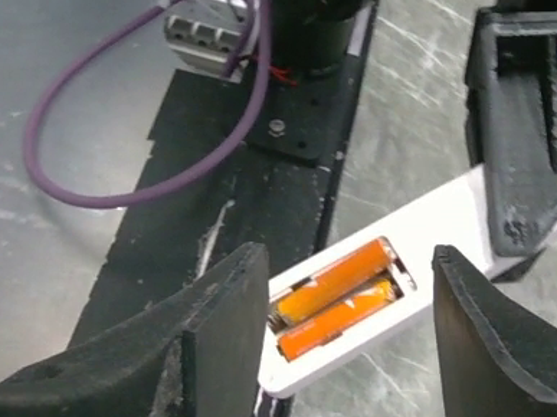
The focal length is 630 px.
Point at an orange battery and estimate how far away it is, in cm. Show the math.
Pixel: (374, 298)
Opposite edges: (281, 350), (395, 288)
Size in the image = sqrt((395 - 281)^2 + (350 - 288)^2) = 130 px
Real size: about 4.3 cm
Depth = focal length * real size / size in the image = 630 * 4.3 / 130 = 20.8 cm
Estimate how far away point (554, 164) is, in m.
0.219
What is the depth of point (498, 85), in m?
0.225
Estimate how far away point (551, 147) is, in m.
0.221
